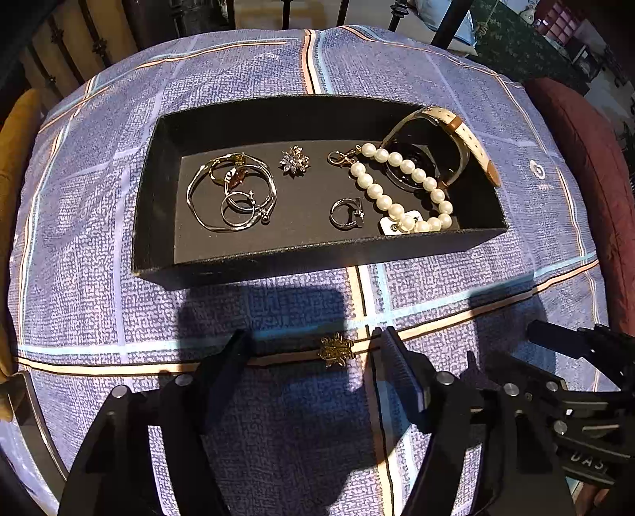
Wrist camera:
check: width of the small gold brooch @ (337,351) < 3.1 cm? yes
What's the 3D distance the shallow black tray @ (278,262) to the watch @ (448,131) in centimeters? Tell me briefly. 11.4 cm
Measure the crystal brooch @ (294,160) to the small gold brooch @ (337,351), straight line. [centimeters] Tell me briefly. That's roughly 11.1 cm.
